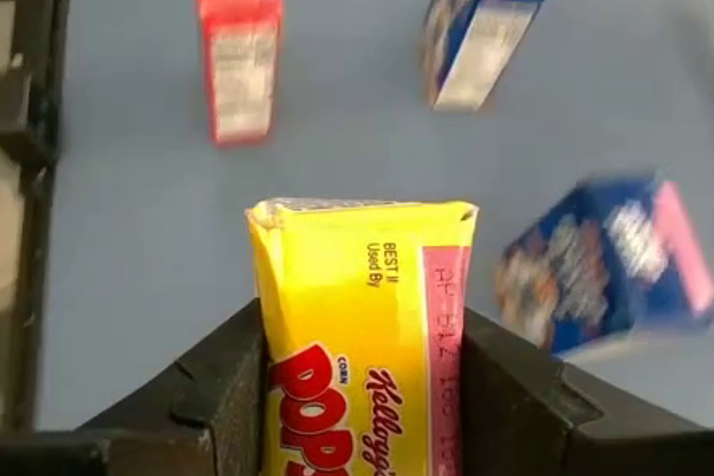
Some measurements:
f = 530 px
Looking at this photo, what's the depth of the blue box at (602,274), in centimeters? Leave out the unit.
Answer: 23.5
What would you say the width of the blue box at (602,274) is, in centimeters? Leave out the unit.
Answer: 7.0
